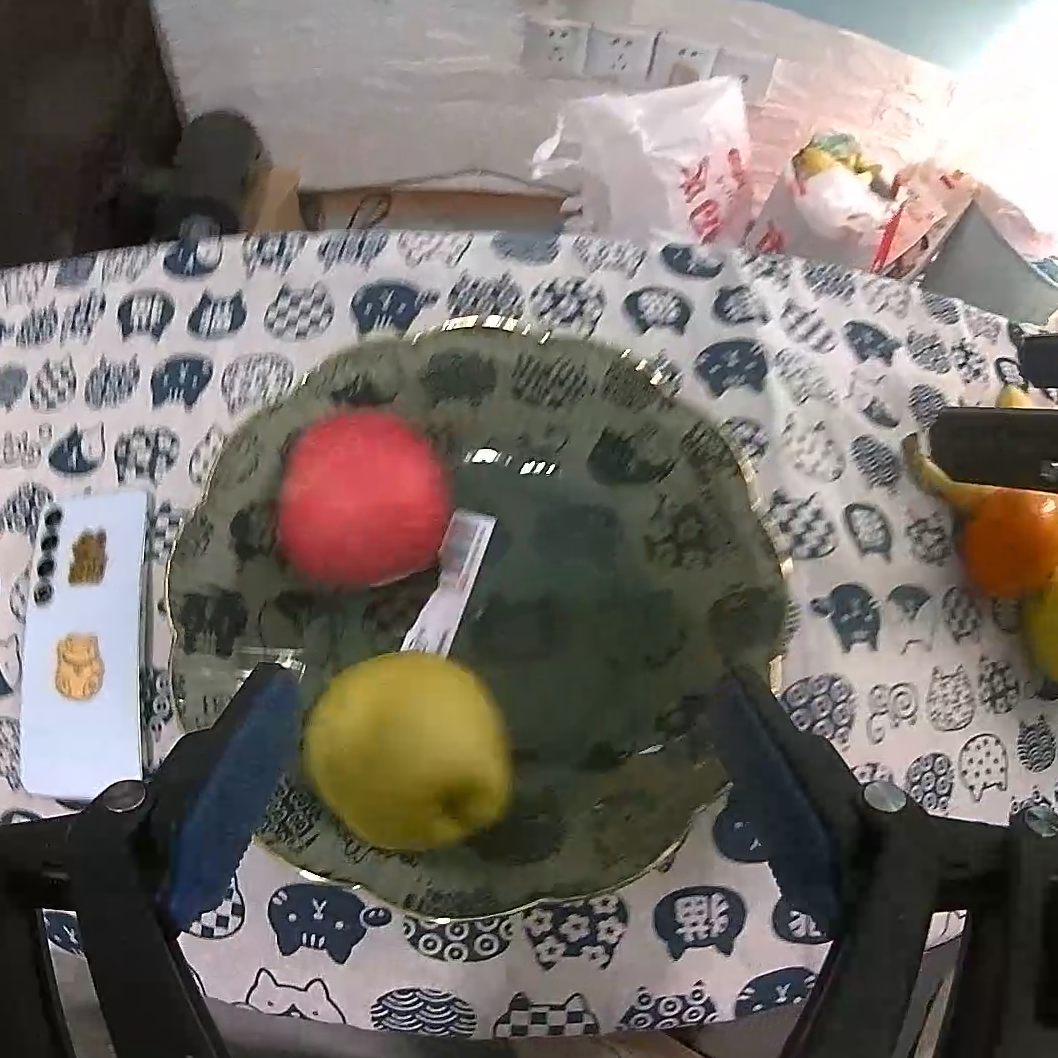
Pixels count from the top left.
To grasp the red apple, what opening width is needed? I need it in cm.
About 6.9cm.
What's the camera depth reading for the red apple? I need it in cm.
About 22.9cm.
